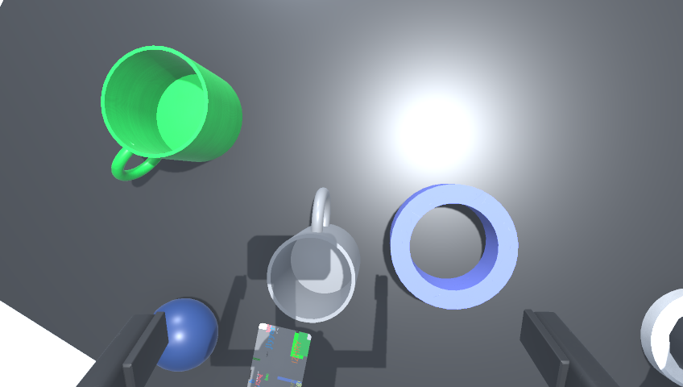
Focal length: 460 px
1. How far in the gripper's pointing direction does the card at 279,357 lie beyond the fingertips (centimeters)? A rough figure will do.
28
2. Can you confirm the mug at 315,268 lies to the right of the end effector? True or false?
False
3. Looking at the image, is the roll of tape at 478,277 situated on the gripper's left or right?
right
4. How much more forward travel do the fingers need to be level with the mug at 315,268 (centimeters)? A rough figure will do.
30
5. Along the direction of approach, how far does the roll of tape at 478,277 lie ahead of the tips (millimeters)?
254
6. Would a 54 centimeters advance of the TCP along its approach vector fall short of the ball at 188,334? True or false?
False
